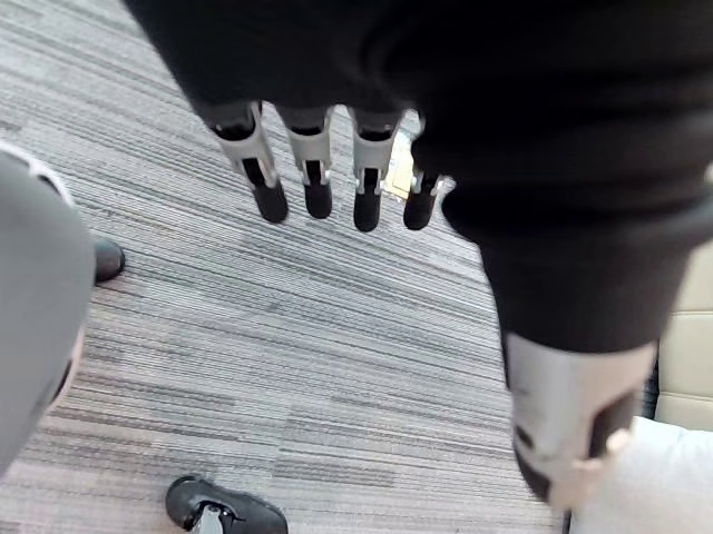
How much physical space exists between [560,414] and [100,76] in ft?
2.203

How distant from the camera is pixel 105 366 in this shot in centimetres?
46.6

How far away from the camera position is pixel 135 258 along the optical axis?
488mm

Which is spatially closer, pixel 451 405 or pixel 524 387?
pixel 524 387

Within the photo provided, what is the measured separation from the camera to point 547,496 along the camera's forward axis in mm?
89

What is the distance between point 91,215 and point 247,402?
34.9 cm

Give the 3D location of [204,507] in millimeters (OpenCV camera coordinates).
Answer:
(-212, 304, 443)

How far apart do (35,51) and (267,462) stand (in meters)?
0.678

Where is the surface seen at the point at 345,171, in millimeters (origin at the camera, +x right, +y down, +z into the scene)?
(-36, -193, 617)

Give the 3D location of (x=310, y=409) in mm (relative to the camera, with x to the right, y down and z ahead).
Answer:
(-92, 220, 557)

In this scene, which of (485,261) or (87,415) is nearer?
(485,261)

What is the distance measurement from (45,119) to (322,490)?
682mm

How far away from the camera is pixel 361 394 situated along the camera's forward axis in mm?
591

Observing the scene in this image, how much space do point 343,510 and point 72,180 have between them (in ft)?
2.125

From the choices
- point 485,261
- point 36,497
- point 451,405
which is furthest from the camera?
point 451,405

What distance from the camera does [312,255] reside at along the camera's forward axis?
0.581 meters

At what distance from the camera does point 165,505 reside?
476mm

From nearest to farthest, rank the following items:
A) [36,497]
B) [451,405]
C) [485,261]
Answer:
[485,261] → [36,497] → [451,405]

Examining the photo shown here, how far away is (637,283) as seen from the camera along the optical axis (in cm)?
7.4

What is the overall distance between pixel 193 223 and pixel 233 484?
1.318ft

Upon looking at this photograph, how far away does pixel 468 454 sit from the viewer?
658 mm

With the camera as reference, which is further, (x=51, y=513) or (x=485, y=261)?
(x=51, y=513)

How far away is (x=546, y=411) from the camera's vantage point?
2.93 inches
